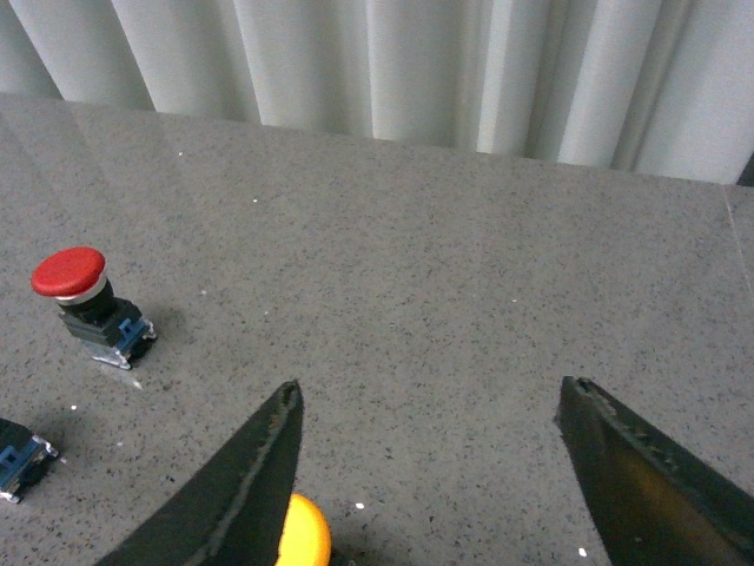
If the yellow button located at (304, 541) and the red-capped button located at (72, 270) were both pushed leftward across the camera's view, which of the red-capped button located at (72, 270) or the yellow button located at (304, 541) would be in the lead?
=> the red-capped button
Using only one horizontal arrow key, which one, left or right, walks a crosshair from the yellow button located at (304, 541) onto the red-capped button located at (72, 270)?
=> left
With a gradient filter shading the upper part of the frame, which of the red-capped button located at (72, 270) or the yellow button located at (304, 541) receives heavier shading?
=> the red-capped button
